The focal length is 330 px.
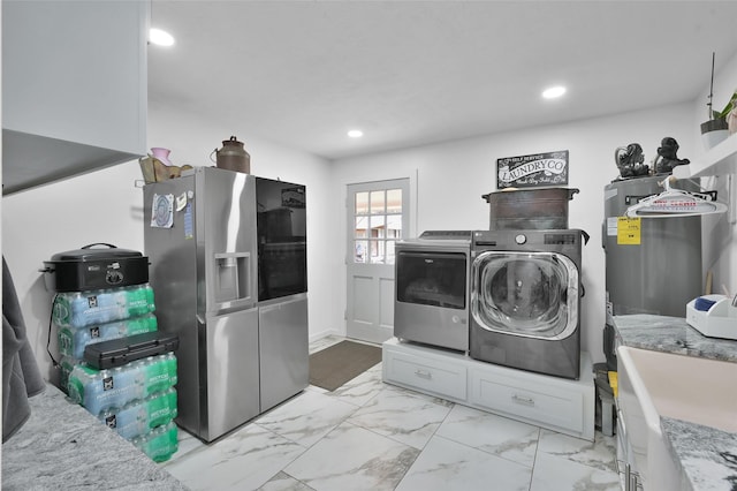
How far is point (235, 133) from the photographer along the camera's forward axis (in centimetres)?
314

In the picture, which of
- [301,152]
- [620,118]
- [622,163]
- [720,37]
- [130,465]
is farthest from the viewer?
[301,152]

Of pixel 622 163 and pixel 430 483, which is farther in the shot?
pixel 622 163

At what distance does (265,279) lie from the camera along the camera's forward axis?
244cm

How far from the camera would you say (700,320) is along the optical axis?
141 centimetres

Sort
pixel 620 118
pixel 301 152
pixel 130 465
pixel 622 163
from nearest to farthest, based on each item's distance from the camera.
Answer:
pixel 130 465 < pixel 622 163 < pixel 620 118 < pixel 301 152

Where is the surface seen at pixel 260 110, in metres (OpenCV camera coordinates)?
(-0.89, -1.11, 2.69)

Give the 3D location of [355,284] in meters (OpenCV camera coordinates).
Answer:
(-0.17, 0.50, 4.23)

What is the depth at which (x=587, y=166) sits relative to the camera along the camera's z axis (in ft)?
9.48

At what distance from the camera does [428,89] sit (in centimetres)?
235

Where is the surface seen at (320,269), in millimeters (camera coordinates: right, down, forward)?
(-622, 307, 4246)

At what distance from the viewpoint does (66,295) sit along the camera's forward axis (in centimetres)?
183

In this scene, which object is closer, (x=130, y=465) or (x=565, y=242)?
(x=130, y=465)

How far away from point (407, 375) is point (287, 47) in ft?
8.40

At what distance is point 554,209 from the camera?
2.40 meters

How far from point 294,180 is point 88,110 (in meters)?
3.37

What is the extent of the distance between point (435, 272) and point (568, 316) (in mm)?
998

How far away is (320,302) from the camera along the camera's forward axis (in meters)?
4.23

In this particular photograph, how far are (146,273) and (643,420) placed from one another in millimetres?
2507

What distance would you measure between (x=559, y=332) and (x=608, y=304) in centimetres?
40

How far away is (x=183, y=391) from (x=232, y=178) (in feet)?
4.83

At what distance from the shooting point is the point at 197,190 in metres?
2.07

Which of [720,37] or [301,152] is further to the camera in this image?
[301,152]
